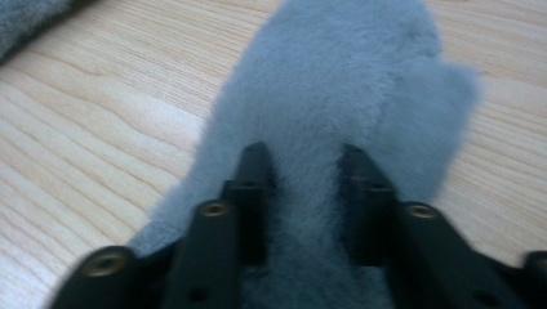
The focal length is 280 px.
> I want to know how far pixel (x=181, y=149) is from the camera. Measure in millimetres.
128
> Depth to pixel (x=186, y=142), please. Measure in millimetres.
129
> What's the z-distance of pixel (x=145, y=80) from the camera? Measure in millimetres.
146
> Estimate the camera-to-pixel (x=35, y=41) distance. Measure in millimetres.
157
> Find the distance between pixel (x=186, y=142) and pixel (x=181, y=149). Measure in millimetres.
4
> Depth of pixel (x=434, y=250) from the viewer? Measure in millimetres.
55
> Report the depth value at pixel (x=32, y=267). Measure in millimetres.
103
